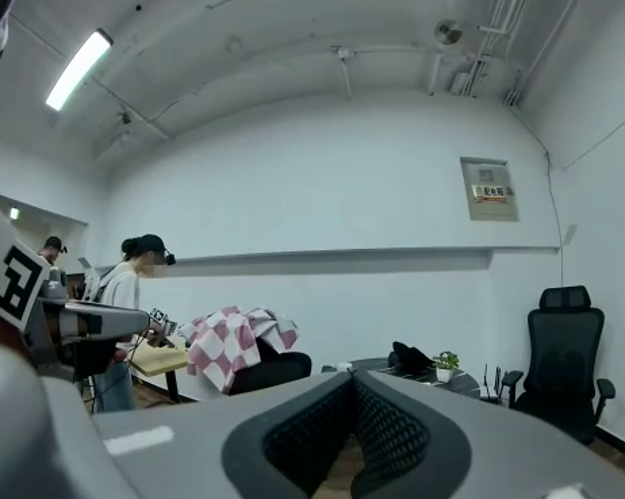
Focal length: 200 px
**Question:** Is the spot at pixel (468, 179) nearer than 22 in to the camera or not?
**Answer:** no

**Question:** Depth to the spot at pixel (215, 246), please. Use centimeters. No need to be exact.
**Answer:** about 170 cm

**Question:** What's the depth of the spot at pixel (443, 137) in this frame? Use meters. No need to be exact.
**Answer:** about 1.36 m

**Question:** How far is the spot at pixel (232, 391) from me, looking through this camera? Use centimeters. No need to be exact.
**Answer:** about 59 cm

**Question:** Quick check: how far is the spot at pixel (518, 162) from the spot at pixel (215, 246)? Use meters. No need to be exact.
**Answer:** about 2.62 m

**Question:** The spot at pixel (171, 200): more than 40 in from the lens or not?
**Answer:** yes

